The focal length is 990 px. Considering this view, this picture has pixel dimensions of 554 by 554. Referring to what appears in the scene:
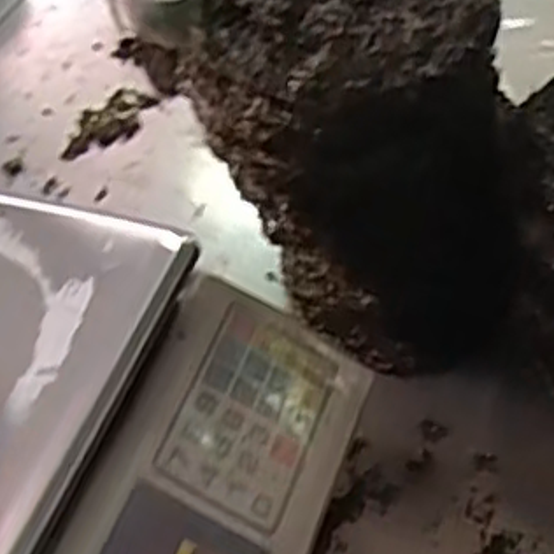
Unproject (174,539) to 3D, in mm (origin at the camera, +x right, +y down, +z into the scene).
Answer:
(-51, 133, 508)

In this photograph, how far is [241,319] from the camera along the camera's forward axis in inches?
22.28

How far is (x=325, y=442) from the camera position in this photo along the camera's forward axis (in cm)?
56.7

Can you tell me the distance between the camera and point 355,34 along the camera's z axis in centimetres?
64.4

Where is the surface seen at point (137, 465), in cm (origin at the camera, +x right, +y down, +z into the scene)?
(-6.9, 9.4, 50.5)

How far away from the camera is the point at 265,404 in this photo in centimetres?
55.4

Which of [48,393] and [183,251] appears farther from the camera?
[183,251]

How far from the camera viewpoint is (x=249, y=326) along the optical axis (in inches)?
22.30

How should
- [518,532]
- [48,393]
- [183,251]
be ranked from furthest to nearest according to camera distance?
[518,532], [183,251], [48,393]

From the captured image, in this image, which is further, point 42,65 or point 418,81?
point 42,65

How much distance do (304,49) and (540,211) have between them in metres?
0.187

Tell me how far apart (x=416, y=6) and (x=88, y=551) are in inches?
15.63

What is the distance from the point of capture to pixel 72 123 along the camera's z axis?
1103 millimetres

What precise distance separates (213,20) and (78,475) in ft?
1.084

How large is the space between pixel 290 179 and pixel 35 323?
22.0 centimetres

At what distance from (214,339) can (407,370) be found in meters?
0.331

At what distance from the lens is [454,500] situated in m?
0.757

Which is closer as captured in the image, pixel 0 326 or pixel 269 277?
pixel 0 326

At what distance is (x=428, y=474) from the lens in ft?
2.541

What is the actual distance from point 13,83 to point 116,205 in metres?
0.237

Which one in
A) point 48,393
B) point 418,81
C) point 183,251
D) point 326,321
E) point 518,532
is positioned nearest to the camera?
point 48,393

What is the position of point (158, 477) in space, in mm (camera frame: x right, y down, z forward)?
(-59, 101, 509)

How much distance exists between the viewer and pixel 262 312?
22.93 inches
